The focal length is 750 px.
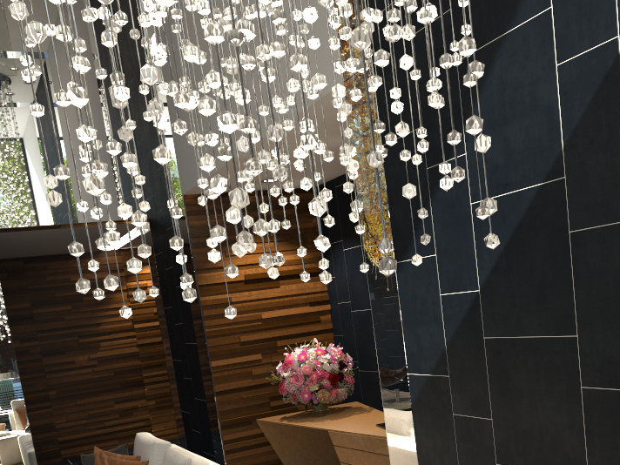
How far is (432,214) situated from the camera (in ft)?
11.4

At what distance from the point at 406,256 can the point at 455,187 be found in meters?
0.52

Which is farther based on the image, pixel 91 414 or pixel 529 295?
pixel 91 414

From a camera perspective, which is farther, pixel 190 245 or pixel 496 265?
pixel 190 245

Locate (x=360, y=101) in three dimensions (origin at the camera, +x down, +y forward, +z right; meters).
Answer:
(-0.63, 4.01, 0.25)

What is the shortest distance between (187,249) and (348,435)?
8.39 feet

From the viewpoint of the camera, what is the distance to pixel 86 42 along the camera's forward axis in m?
8.30

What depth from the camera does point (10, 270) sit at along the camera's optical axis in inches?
409

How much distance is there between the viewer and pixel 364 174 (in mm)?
4023

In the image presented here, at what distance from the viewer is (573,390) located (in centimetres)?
269

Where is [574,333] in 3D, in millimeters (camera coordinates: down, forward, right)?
(354, 2683, 959)

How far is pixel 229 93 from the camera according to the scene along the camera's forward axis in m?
2.60

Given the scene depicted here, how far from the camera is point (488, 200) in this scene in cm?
214

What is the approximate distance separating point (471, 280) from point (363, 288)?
360 cm

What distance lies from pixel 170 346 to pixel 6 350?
161cm

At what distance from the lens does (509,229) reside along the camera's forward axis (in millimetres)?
2998

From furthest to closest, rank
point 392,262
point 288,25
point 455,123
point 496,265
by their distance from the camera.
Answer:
point 288,25 → point 455,123 → point 496,265 → point 392,262

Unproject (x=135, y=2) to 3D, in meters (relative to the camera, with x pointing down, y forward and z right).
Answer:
(-2.00, 7.66, -1.56)

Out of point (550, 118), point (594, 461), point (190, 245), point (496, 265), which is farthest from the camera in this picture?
point (190, 245)

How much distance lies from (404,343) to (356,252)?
314 cm

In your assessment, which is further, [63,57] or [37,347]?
[37,347]

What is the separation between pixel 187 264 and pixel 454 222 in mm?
4229

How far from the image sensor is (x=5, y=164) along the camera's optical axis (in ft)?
25.6
